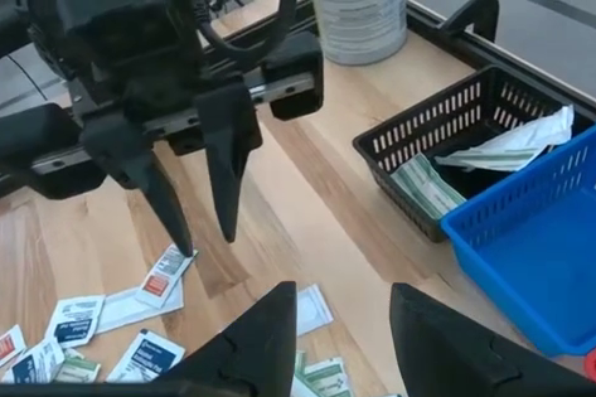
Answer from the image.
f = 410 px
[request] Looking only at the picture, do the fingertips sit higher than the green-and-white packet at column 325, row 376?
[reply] yes
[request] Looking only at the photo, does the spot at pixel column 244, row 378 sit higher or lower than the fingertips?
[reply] lower
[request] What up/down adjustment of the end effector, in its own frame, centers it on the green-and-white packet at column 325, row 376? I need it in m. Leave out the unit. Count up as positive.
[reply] -0.15
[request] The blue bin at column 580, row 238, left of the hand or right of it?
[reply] right
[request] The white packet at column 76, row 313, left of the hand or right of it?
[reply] left
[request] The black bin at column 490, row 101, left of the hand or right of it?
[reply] right
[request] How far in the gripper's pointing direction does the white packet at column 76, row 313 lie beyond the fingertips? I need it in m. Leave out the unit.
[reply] 0.22
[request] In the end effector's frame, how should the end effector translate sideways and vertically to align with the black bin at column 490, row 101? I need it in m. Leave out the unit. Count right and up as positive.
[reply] (0.16, 0.03)
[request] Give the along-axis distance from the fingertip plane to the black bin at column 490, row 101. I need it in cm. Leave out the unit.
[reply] 30
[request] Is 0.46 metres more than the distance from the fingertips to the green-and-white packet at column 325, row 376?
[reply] yes
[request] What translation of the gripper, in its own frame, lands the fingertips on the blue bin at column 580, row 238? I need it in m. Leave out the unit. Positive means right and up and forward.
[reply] (0.20, -0.06, 0.19)
